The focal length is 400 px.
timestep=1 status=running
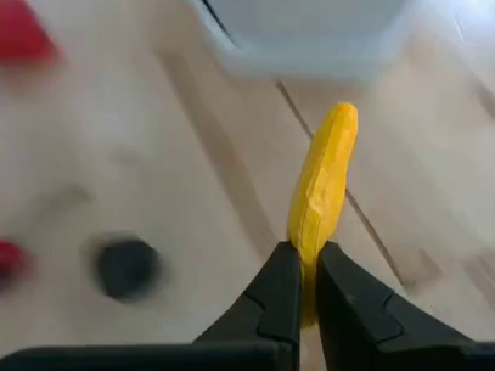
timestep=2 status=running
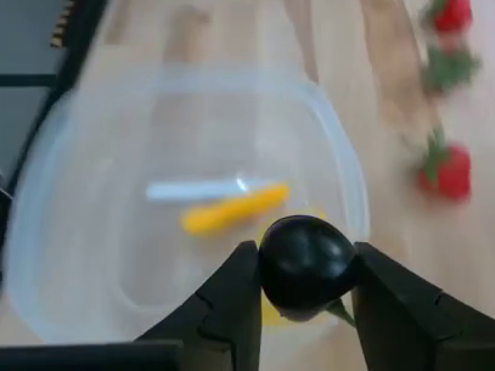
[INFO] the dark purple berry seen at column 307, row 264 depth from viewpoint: 94 millimetres
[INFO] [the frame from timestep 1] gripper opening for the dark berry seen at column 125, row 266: 24 millimetres
